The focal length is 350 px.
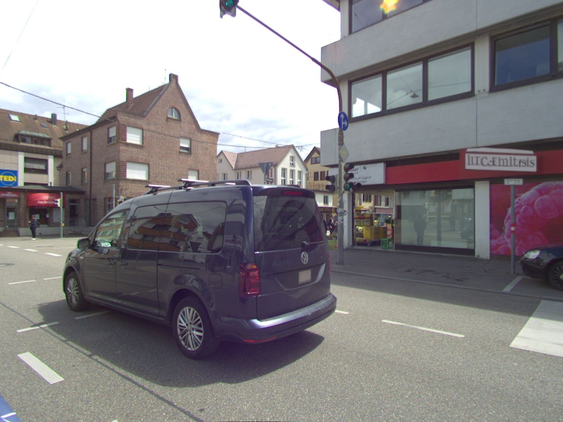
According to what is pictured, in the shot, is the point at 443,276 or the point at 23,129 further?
the point at 23,129

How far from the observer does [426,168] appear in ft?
41.9

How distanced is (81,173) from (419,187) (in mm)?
31213

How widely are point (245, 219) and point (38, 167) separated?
158 feet

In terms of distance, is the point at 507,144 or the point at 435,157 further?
the point at 435,157

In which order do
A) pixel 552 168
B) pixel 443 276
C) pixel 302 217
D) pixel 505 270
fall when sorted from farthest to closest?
1. pixel 552 168
2. pixel 505 270
3. pixel 443 276
4. pixel 302 217

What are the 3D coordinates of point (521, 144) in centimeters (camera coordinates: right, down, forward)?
(729, -196, 1119)

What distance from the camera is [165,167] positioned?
31.3m

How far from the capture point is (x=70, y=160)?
34.1 metres

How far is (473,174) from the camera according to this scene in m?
11.7

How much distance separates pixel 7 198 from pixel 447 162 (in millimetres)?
32617

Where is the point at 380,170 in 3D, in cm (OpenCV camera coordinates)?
(378, -153, 1383)

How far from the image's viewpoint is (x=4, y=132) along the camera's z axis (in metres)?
41.3

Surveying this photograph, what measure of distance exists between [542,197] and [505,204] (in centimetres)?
94

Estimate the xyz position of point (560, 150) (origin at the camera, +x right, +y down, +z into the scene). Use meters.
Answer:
(7.73, -1.63, 10.31)

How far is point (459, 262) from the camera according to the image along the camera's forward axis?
11.1m

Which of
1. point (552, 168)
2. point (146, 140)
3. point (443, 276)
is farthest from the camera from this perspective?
point (146, 140)

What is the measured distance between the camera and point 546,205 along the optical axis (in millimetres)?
10808

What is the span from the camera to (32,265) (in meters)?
10.6

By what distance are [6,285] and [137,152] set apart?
23.4 m

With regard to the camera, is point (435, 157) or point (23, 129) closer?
point (435, 157)

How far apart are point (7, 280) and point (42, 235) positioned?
25.6 metres

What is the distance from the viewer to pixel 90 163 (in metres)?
31.0
